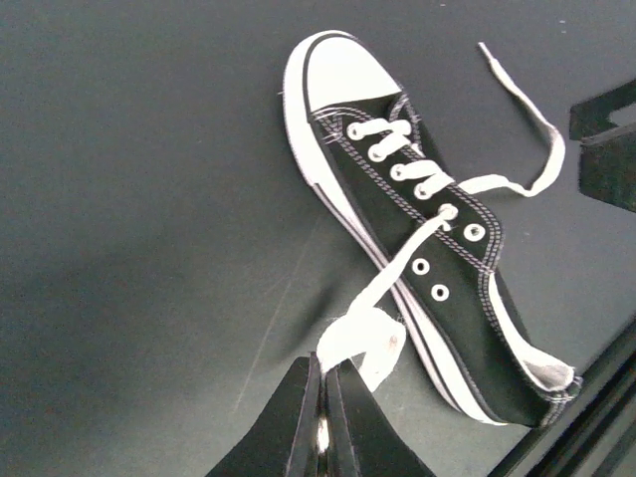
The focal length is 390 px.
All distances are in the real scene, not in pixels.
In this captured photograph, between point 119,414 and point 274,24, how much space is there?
0.830 ft

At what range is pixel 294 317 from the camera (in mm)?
213

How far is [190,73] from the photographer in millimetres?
235

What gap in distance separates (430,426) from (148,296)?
0.558ft

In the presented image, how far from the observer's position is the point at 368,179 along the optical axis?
218mm

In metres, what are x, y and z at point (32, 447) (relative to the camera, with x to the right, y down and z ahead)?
(-0.117, 0.085, 0.158)

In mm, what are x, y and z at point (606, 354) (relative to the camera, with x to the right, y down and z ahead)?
(219, 88, 293)

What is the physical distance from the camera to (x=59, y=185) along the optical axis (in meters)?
0.191

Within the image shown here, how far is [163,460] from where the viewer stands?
172 millimetres

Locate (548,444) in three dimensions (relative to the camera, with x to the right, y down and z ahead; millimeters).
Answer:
(150, 134, 249)

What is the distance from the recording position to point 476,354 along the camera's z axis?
208 mm

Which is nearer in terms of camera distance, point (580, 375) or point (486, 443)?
point (486, 443)

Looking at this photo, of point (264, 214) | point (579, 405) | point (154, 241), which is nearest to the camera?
point (154, 241)

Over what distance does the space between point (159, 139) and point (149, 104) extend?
0.075ft

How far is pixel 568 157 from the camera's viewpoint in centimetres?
34.6

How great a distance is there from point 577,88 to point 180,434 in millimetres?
452

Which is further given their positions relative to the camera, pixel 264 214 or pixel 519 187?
pixel 519 187

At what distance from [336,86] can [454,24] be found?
190mm

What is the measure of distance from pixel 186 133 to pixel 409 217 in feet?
0.441

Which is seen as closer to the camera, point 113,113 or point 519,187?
point 113,113

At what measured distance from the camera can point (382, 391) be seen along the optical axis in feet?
0.715

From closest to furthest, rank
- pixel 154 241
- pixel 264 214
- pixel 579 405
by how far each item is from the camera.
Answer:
pixel 154 241
pixel 264 214
pixel 579 405

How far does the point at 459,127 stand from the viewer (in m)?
0.306
